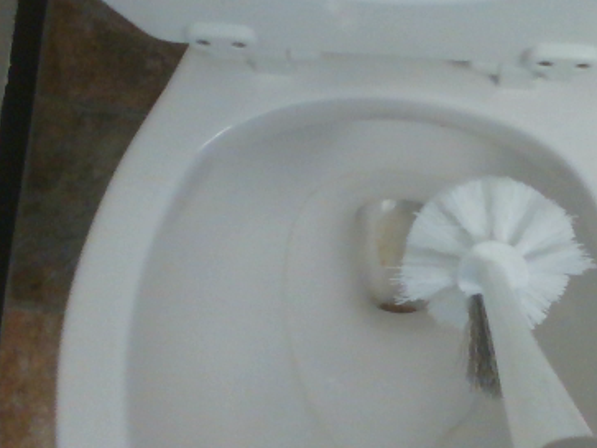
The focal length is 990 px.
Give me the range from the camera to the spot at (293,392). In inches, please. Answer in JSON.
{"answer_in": 27}

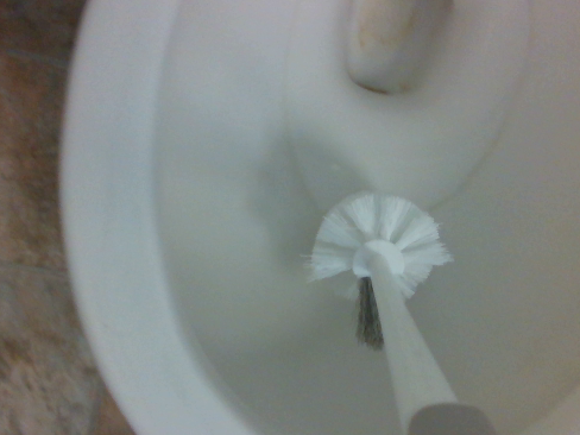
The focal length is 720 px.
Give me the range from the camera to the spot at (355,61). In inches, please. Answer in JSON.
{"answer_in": 21}

